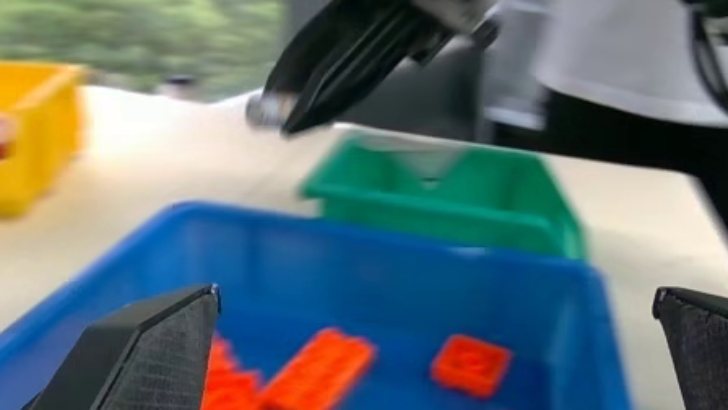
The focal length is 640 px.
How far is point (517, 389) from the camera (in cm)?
32.0
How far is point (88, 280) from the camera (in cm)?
27.6
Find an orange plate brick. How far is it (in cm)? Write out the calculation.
Pixel: (468, 365)
Edges: (439, 354), (503, 377)
Apparent size = sqrt((503 - 439)^2 + (377 - 354)^2) = 68 px
Real size ≈ 3.5 cm
Depth = focal length * real size / apparent size = 640 * 3.5 / 68 = 32.9 cm
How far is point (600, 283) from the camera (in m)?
0.311
